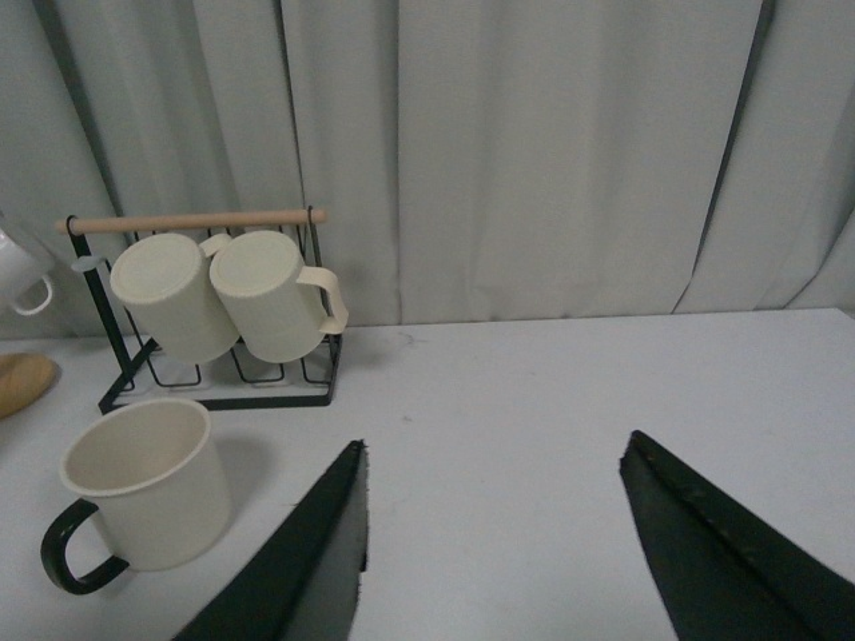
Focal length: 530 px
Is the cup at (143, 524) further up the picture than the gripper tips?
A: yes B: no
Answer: B
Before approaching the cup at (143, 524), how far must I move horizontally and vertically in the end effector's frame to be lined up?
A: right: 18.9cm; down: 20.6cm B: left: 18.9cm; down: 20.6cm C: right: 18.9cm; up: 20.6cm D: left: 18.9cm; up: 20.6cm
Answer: B
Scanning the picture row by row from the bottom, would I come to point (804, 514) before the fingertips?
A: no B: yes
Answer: B
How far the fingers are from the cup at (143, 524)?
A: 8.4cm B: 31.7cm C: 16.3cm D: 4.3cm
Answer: B
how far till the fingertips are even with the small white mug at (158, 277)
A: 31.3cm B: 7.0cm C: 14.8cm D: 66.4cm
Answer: A
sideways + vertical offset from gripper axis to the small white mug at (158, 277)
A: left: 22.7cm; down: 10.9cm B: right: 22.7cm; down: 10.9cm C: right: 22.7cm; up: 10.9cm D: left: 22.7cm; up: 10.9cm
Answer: A
